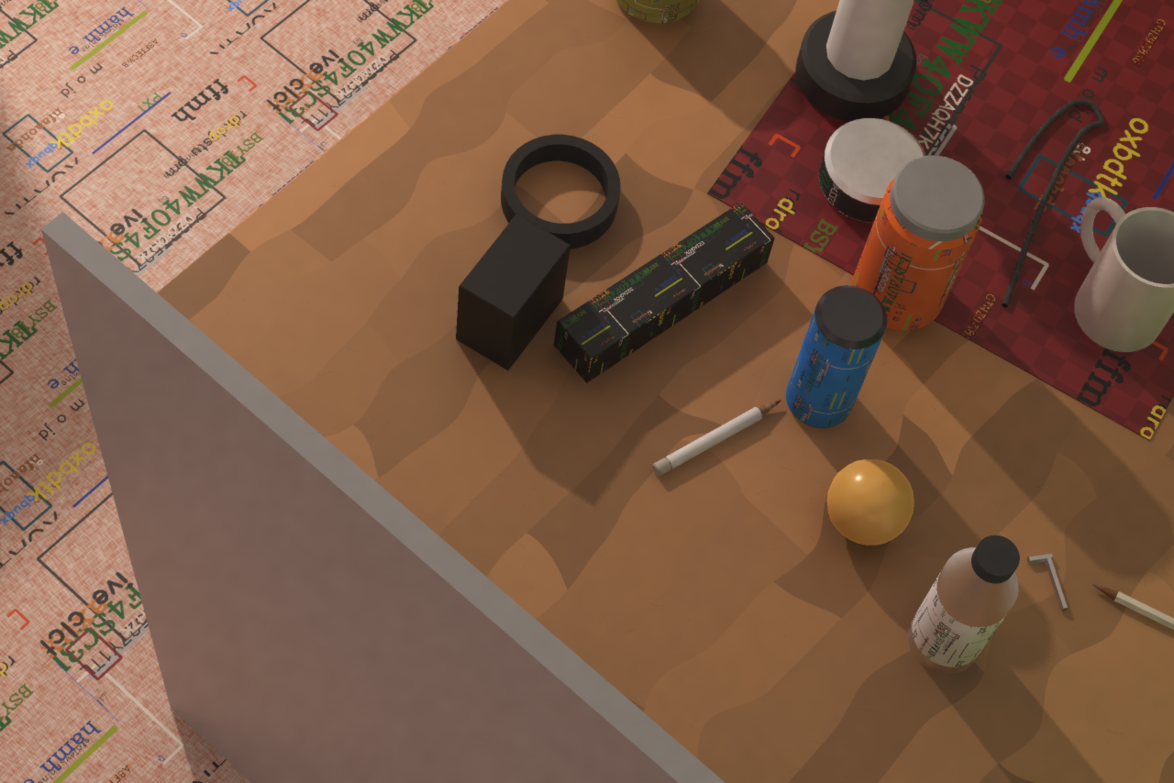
What is the distance between the camera and the ball near (870,501)? Measure in feet. around 5.0 ft
How far off is the box near (512,292) from whoever took this picture? Measure in feet. around 5.1 ft
Which one is closer up, the point at (1147,370) or the point at (492,678)? the point at (492,678)
